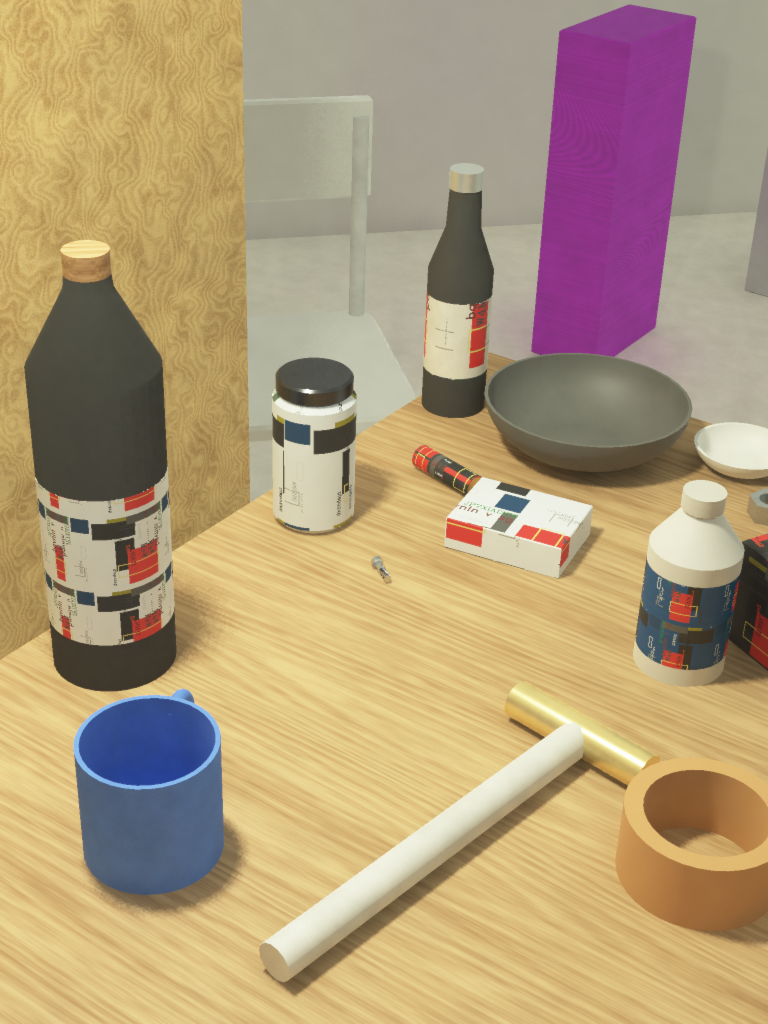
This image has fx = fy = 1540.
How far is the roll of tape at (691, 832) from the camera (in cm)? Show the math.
True size ≈ 10.7 cm
Edges: (691, 758), (691, 928)
Size in the image = 928 - 758 = 170 px
Distance = focal length · true size / size in the image = 1540 · 10.7 / 170 = 96.9 cm
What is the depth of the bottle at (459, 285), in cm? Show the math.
True size ≈ 23.6 cm
Edges: (451, 417), (467, 163)
Size in the image = √((467 - 451)² + (417 - 163)²) = 255 px
Distance = focal length · true size / size in the image = 1540 · 23.6 / 255 = 142.5 cm
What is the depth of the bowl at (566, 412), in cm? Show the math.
True size ≈ 18.4 cm
Edges: (488, 412), (691, 412)
Size in the image = 691 - 488 = 203 px
Distance = focal length · true size / size in the image = 1540 · 18.4 / 203 = 139.6 cm
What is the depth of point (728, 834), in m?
0.970
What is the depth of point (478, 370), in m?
1.430
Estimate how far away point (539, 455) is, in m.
1.332
